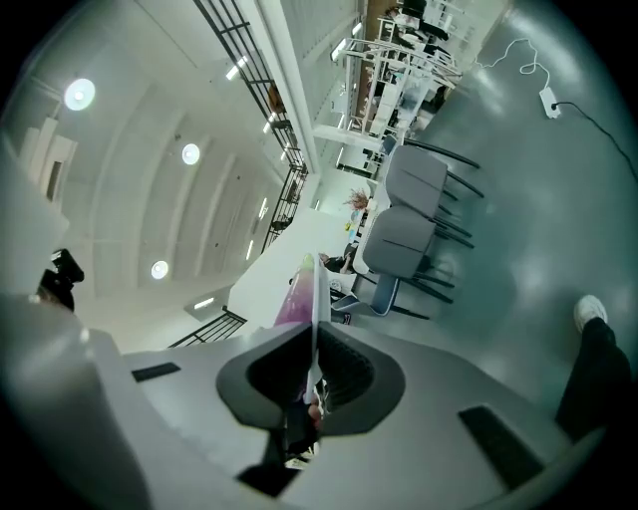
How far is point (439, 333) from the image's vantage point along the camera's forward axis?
932 mm

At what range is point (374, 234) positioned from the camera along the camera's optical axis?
817mm

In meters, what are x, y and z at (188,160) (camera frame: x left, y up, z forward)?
(3.274, 2.324, 2.791)

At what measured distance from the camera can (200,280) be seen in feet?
18.602

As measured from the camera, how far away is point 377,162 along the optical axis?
6697 millimetres

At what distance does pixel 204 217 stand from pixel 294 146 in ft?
14.650

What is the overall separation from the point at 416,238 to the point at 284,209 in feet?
19.893

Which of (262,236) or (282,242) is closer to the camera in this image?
(282,242)

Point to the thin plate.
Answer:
(315, 290)

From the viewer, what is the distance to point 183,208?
4250mm

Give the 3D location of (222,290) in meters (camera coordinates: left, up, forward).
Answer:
(4.310, -1.767, 6.120)

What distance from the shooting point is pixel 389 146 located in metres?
1.269

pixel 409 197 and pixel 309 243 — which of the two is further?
pixel 309 243

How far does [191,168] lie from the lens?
3965 mm

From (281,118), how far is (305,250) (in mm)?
4028

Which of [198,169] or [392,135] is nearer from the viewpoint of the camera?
[392,135]

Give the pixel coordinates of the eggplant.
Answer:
[294,305]

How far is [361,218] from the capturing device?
7.512ft

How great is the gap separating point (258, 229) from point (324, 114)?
641.5cm
